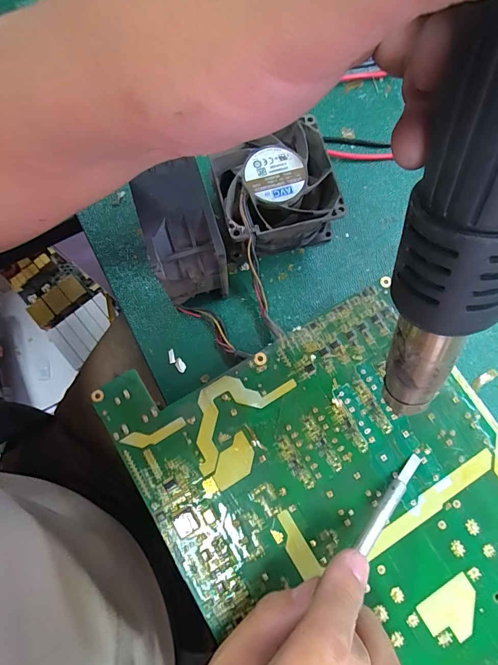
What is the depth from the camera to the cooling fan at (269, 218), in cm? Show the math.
Edges: (285, 127), (316, 245)
Real size across the line of sight: about 8.8 cm
Apparent size = sqrt((316 - 285)^2 + (245 - 127)^2) = 122 px
Focal length: about 360 px
Distance from the camera = focal length * real size / apparent size = 360 * 8.8 / 122 = 26.0 cm
